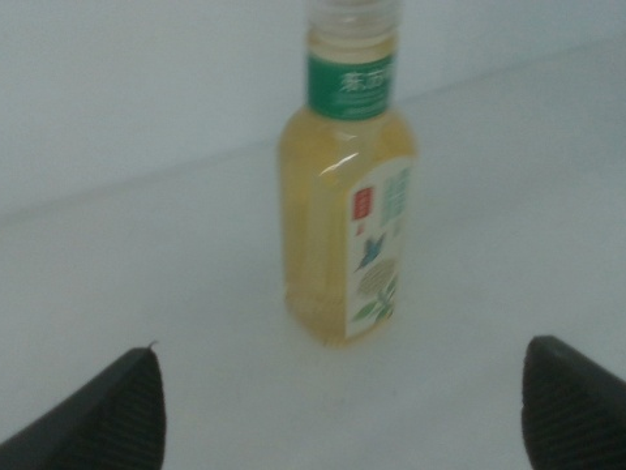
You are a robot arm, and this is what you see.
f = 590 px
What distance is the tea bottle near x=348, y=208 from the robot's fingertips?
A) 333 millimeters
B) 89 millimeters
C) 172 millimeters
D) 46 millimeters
C) 172 millimeters
